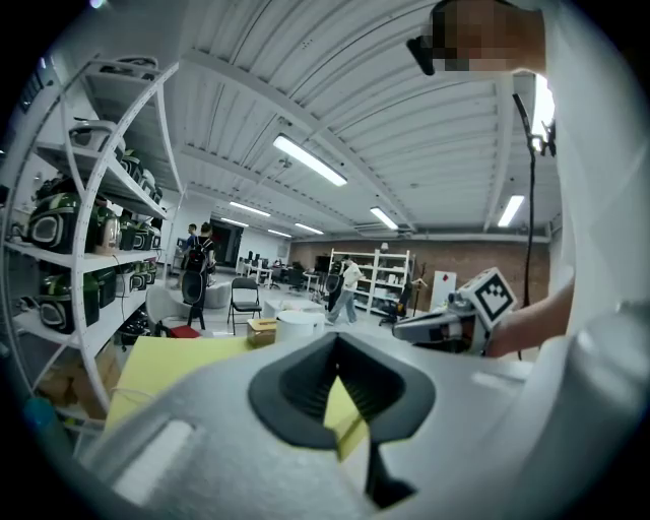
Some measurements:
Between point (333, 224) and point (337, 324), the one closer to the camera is point (337, 324).
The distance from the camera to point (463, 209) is 263 centimetres.
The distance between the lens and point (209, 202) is 417 centimetres.
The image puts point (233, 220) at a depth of 464 centimetres.
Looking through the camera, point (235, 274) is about 503 centimetres away.
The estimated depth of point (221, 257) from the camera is 485 centimetres.
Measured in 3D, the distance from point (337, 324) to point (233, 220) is 467 centimetres.
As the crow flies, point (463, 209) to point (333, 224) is 390 centimetres.
